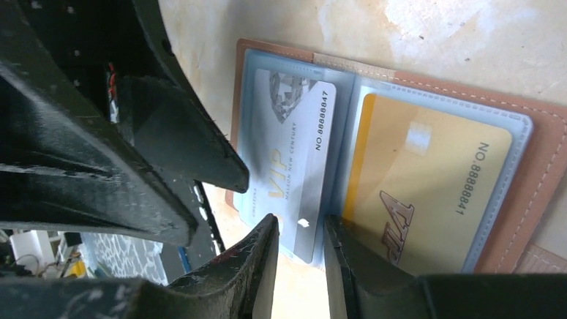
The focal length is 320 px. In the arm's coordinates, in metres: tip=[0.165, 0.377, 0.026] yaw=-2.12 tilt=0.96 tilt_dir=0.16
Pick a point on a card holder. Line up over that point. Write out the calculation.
Card holder: at (559, 126)
Spot straight below the gripper: (307, 219)
Error right in the image ≈ 0.090 m
Error up in the image ≈ 0.047 m
Image right, in the arm's axes = (cos(yaw), sin(yaw)) = (cos(-2.12), sin(-2.12)) = (-0.522, -0.853)
Image up, in the arm's axes = (-sin(yaw), cos(yaw)) = (0.853, -0.522)
Move = error right × image right + error up × image up = 0.090 × (-0.522, -0.853) + 0.047 × (0.853, -0.522) = (-0.007, -0.101) m
Target = tip + move = (0.165, 0.377) + (-0.007, -0.101) = (0.158, 0.276) m
Length of the move = √((-0.007)² + (-0.101)²) = 0.101 m
Lined up before moving (within 0.02 m)? 0.101 ≥ 0.02, so no
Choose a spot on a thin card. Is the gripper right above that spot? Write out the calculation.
Thin card: at (429, 154)
Spot straight below the gripper: (307, 219)
Error right in the image ≈ 0.054 m
Error up in the image ≈ 0.036 m
Image right, in the arm's axes = (cos(yaw), sin(yaw)) = (cos(-2.12), sin(-2.12)) = (-0.522, -0.853)
Image up, in the arm's axes = (-sin(yaw), cos(yaw)) = (0.853, -0.522)
Move = error right × image right + error up × image up = 0.054 × (-0.522, -0.853) + 0.036 × (0.853, -0.522) = (0.003, -0.065) m
Target = tip + move = (0.165, 0.377) + (0.003, -0.065) = (0.168, 0.312) m
Length of the move = √(0.003² + (-0.065)²) = 0.065 m
Lined up (within 0.02 m)? 0.065 ≥ 0.02, so no
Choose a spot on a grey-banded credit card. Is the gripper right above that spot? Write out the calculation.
Grey-banded credit card: at (285, 124)
Spot straight below the gripper: (307, 219)
Error right in the image ≈ -0.012 m
Error up in the image ≈ 0.044 m
Image right, in the arm's axes = (cos(yaw), sin(yaw)) = (cos(-2.12), sin(-2.12)) = (-0.522, -0.853)
Image up, in the arm's axes = (-sin(yaw), cos(yaw)) = (0.853, -0.522)
Move = error right × image right + error up × image up = -0.012 × (-0.522, -0.853) + 0.044 × (0.853, -0.522) = (0.044, -0.013) m
Target = tip + move = (0.165, 0.377) + (0.044, -0.013) = (0.209, 0.364) m
Length of the move = √(0.044² + (-0.013)²) = 0.046 m
Lined up (within 0.02 m)? 0.046 ≥ 0.02, so no
